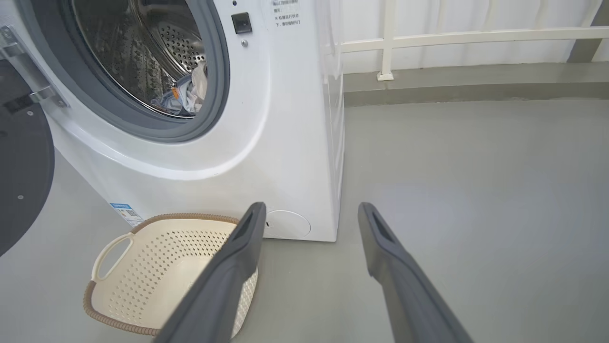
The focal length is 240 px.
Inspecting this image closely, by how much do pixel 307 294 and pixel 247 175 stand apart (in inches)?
9.87

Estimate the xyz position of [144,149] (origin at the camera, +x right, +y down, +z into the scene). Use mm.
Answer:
(-300, -38, 435)

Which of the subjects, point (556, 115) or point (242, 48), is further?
point (556, 115)

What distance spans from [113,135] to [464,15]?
39.54 inches

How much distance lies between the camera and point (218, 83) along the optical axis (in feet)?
1.06

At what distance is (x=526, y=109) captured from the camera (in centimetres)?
72.0

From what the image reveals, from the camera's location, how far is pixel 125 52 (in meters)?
0.52

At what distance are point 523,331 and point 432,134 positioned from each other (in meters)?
0.52

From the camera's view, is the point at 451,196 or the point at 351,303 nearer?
the point at 351,303

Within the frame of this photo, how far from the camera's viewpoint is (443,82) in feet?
2.54

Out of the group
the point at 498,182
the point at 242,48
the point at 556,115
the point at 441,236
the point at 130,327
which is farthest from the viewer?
the point at 556,115

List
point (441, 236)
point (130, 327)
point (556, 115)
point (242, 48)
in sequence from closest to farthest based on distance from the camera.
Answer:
point (242, 48), point (130, 327), point (441, 236), point (556, 115)

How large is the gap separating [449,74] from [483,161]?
365 mm

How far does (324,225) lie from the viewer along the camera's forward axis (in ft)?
1.51

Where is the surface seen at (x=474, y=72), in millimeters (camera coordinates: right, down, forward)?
(595, -339, 797)

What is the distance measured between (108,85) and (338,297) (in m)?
0.57

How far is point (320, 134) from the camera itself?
0.33 meters

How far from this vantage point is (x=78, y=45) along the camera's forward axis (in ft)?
1.20

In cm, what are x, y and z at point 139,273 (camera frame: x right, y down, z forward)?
(-33.6, 21.3, 46.7)

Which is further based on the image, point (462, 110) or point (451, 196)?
point (462, 110)

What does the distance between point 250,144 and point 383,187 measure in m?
0.38

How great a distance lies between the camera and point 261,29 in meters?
0.27

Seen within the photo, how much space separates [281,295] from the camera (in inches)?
17.49
